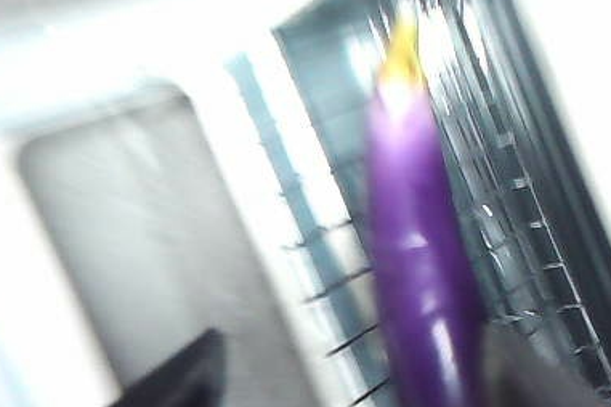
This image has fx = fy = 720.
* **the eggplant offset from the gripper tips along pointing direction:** 5.3 in
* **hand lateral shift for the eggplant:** right by 1.1 in
